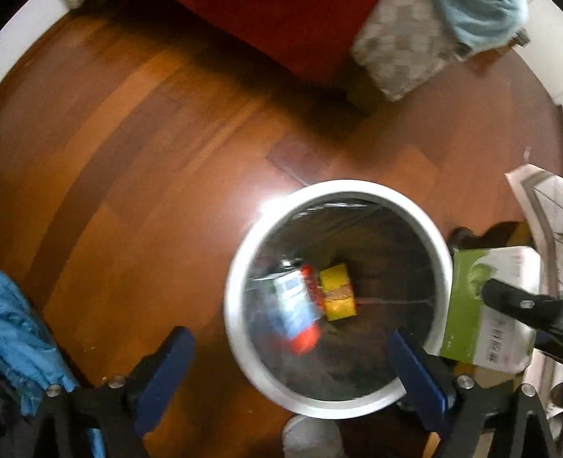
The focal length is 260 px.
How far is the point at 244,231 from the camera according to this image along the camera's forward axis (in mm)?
492

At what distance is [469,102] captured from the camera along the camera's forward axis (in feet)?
2.18

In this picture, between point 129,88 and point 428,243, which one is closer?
point 428,243

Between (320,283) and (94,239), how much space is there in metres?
0.49

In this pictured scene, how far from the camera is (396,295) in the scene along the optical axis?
317 mm

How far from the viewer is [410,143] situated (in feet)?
1.90

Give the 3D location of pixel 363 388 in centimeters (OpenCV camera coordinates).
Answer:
(9.2, 17.7, 23.4)

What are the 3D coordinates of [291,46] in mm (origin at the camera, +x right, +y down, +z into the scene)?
(16, -371, 418)

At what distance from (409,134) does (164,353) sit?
0.70 meters

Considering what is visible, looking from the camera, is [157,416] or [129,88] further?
[129,88]

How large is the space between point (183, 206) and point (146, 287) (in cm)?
17.7

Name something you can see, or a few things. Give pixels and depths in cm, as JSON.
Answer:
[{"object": "bin", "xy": [242, 273], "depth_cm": 21.8}, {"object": "yellow packet", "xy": [337, 292], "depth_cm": 43.9}, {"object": "floor", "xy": [142, 161], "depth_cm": 49.1}]

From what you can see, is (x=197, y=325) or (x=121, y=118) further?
(x=121, y=118)

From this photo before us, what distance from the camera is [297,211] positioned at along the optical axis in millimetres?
244

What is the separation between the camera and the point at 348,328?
381 millimetres

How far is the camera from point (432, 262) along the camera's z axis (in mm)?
249

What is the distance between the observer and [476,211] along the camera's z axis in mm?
577

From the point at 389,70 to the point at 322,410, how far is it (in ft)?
1.60
